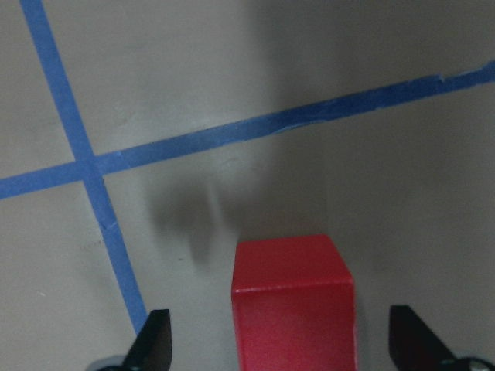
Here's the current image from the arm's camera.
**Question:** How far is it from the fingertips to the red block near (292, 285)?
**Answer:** About 2.7 cm straight-line.

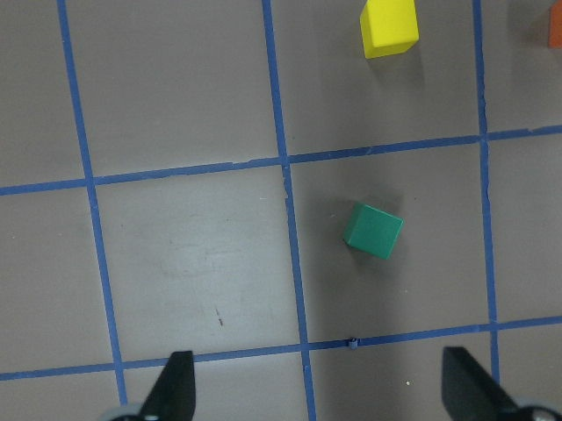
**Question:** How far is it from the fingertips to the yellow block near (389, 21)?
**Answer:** About 38.4 cm straight-line.

